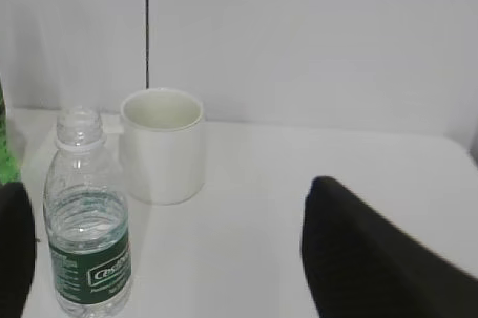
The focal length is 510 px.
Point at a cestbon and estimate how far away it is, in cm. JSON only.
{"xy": [87, 221], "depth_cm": 33.3}
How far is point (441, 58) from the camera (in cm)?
55.5
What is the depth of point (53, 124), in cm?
61.3
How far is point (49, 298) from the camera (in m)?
0.399
